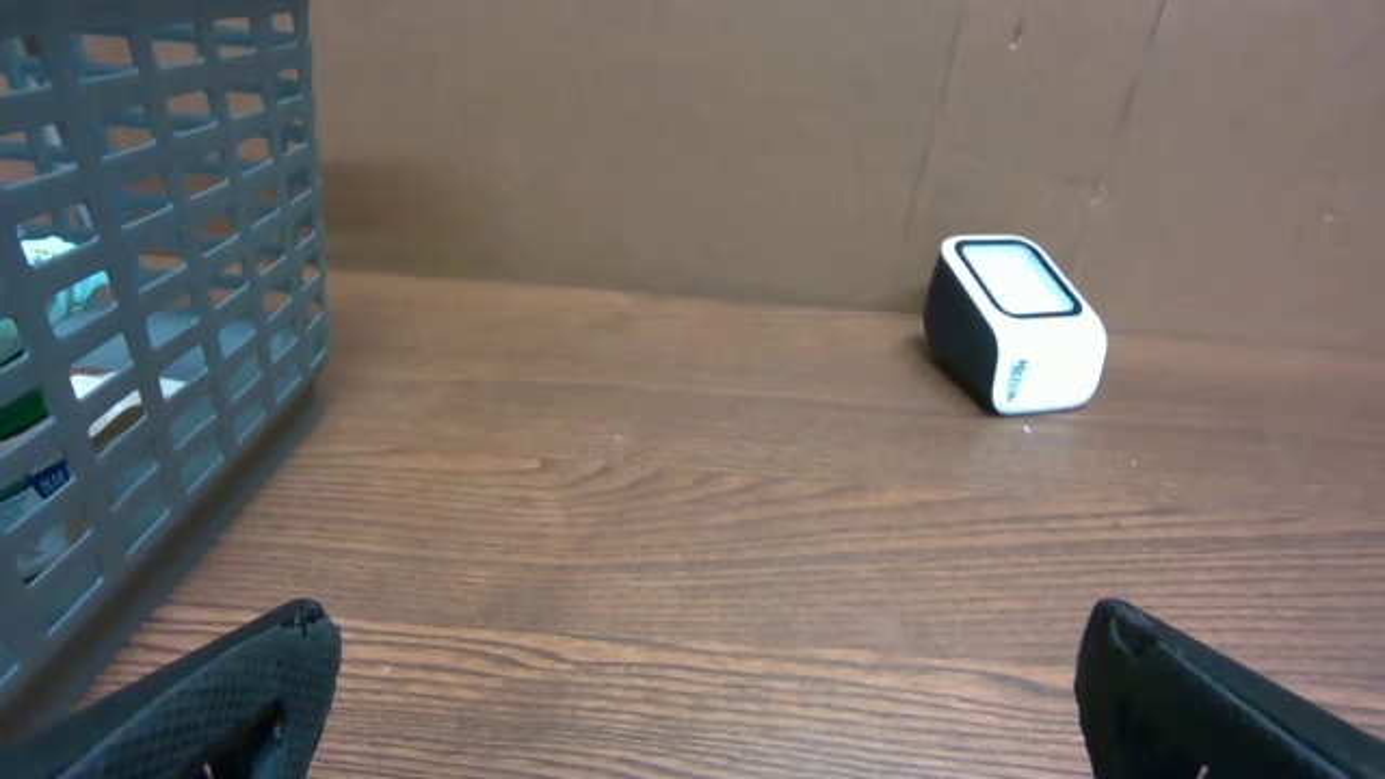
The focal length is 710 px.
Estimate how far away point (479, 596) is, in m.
0.315
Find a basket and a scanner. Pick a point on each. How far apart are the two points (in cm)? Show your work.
Basket: pixel (176, 325), depth ≈ 26.6 cm
Scanner: pixel (1016, 325), depth ≈ 46.3 cm
Difference in the image plane ≈ 41.1 cm
Depth difference = 46.3 − 26.6 = 19.7 cm
Total distance = √(difference in the image plane² + depth difference²) = √(41.1² + 19.7²) = 45.6 cm
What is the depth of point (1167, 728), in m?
0.072
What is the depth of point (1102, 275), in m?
0.604
